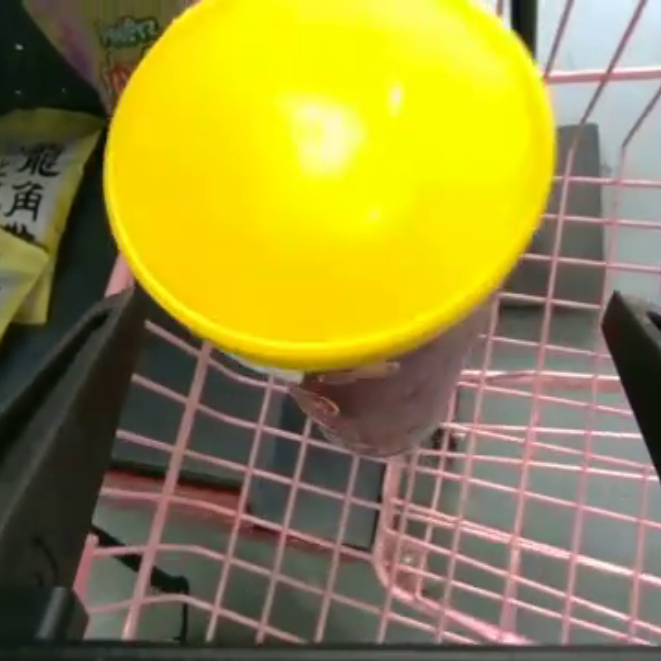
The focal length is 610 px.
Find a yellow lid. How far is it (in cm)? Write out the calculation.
Pixel: (333, 140)
Edges: (105, 185), (548, 185)
Size in pixels = 548 - 105 = 443 px
Physical size ≈ 6.6 cm
Distance from the camera = focal length × physical size / size in pixels = 610 × 6.6 / 443 = 9.1 cm
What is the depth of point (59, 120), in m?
0.518
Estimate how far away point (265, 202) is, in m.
0.087
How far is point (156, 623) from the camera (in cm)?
89.2
